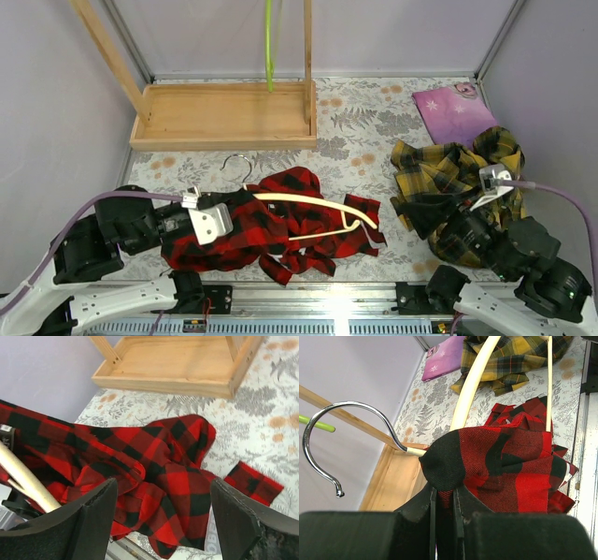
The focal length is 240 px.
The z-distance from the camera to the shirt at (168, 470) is 0.38 meters.
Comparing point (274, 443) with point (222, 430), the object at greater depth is point (222, 430).
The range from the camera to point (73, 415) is 0.95 meters.
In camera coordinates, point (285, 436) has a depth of 0.44 meters.
